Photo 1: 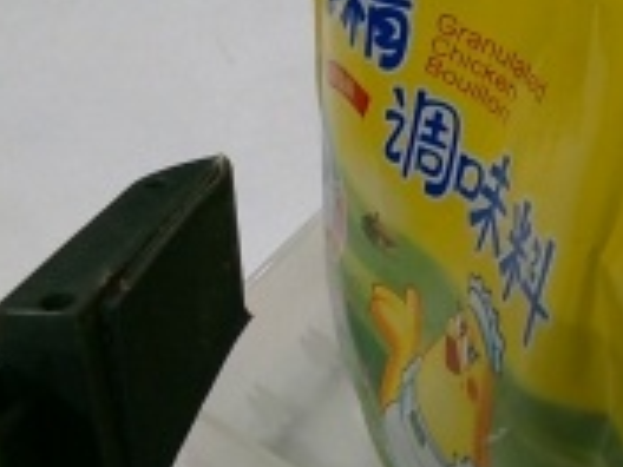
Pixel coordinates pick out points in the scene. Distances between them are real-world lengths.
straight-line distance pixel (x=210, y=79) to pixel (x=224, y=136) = 5.5 centimeters.
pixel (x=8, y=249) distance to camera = 36.1 centimeters.
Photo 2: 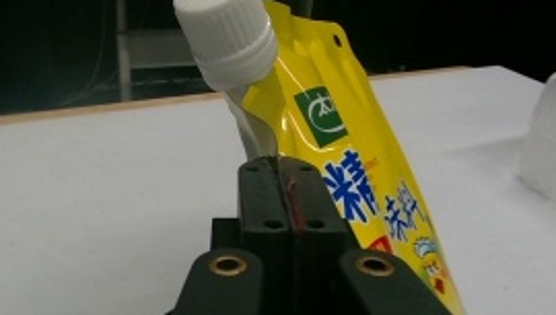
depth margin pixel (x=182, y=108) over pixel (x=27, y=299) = 23.3 centimeters.
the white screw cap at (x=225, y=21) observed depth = 11.9 centimeters.
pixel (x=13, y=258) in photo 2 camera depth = 26.1 centimeters.
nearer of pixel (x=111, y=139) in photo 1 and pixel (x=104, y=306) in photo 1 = Pixel (x=104, y=306) in photo 1.
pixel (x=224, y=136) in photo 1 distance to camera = 38.2 centimeters.
